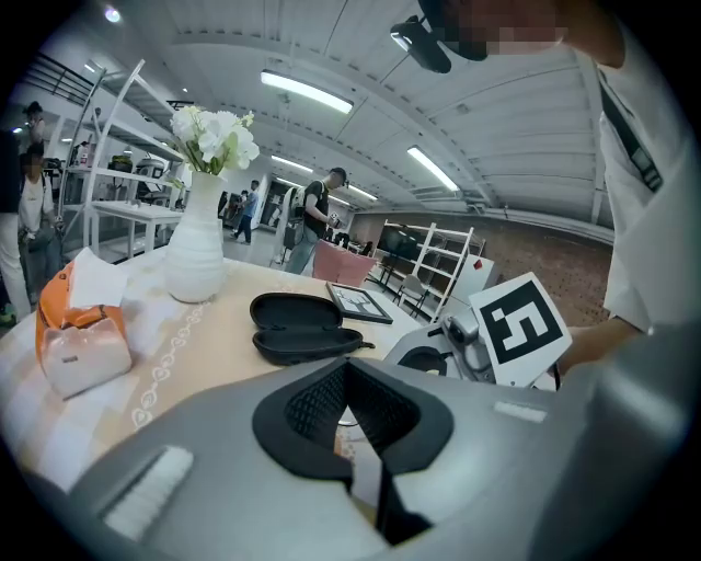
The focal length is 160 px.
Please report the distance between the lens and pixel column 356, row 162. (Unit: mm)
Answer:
3486
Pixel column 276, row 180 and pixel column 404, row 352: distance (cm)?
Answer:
649.8
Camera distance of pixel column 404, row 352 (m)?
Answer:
0.173
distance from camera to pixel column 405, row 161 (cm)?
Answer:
300.4
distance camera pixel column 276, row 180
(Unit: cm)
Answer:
505.7
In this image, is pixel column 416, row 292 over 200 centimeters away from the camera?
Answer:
Yes.
